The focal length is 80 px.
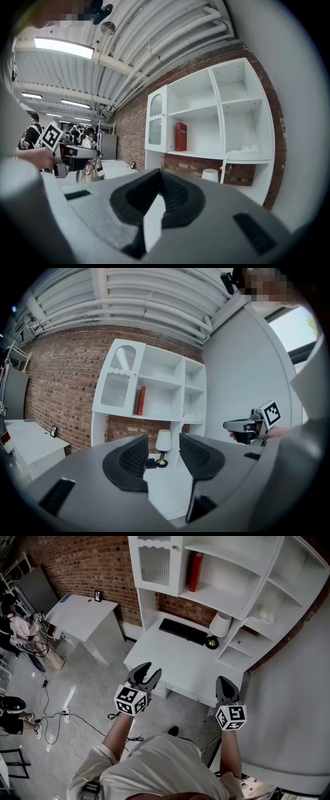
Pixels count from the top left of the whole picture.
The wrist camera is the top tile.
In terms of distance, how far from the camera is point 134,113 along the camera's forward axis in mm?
1790

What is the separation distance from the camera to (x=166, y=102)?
0.677 meters

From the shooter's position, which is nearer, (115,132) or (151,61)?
(151,61)

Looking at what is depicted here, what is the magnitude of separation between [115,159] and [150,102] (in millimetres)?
2405

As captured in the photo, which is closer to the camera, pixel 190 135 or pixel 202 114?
pixel 202 114

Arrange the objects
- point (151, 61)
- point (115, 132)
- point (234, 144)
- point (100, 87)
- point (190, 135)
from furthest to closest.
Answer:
point (115, 132), point (100, 87), point (151, 61), point (190, 135), point (234, 144)

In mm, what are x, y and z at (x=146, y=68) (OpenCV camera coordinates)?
(-334, -1236, 1259)

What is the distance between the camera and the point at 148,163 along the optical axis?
817mm

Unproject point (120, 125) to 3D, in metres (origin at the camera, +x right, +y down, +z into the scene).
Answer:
(-1.475, -0.227, 2.483)

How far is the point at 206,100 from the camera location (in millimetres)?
667

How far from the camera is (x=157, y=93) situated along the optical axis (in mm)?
787

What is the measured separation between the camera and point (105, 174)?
3.327ft

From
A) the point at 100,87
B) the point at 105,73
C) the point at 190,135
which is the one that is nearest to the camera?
the point at 190,135

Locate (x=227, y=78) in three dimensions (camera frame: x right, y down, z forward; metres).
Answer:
(0.541, -0.455, 0.473)

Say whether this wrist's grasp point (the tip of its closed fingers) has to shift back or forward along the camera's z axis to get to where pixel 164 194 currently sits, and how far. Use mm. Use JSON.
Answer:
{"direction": "back", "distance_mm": 19}

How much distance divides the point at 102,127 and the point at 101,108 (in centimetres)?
87.9

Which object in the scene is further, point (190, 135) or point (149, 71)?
point (149, 71)

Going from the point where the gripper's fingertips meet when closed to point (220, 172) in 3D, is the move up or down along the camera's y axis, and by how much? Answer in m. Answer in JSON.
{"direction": "down", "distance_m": 0.308}

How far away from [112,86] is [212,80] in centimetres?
262.7

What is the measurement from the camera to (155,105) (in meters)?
0.799

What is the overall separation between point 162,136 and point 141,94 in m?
1.466

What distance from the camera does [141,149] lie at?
141.4 cm

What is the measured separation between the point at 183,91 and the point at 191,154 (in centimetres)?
64.7

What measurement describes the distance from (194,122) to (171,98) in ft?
1.088

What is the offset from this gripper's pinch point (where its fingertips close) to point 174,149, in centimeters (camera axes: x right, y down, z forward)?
(11.1, 11.5, 59.9)

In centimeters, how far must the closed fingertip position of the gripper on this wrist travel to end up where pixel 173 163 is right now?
88.6

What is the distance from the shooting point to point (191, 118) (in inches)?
27.38
